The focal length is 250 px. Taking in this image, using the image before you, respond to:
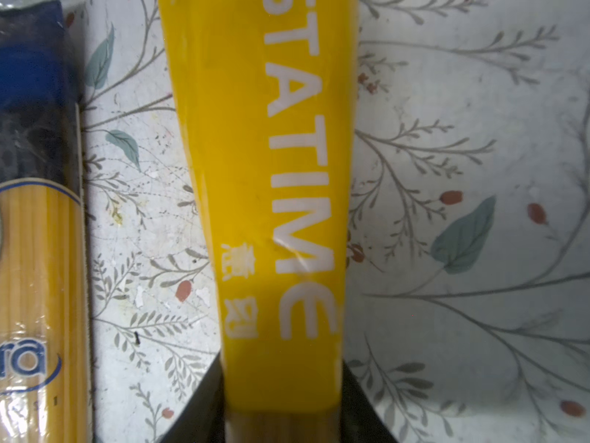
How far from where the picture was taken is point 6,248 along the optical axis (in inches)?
4.22

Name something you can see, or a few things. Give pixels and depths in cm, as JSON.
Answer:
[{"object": "ankara bag", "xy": [7, 250], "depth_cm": 10.7}]

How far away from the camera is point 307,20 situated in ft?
0.223

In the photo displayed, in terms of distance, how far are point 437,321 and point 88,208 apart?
0.589 ft

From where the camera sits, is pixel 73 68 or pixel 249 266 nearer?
pixel 249 266

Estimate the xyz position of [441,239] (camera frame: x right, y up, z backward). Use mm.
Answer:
(60, -7, -108)

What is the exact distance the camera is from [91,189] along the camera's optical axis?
0.128m

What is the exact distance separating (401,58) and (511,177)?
63 mm

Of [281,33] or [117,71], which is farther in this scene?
[117,71]

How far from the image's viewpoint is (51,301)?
11.3cm

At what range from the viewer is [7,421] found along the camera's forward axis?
0.361 ft

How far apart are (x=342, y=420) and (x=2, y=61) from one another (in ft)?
0.636

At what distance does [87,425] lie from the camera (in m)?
0.126

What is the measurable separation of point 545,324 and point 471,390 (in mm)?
37

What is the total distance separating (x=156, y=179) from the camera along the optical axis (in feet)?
0.403

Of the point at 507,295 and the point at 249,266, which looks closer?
the point at 249,266

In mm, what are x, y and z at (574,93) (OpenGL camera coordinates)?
(106, 46, -101)

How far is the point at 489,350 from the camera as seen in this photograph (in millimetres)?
107
